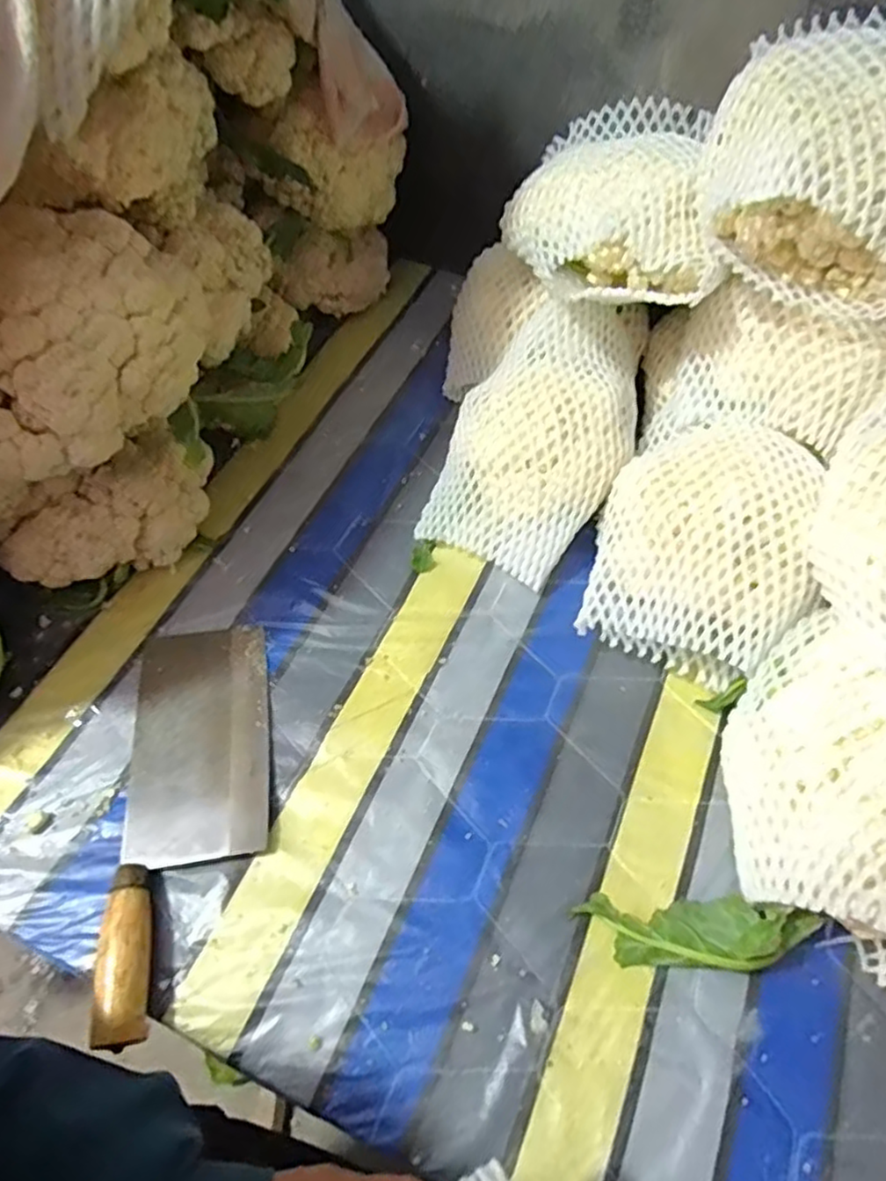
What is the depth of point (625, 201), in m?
0.506
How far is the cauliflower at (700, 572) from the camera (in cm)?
55.9
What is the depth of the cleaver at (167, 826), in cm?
47.9
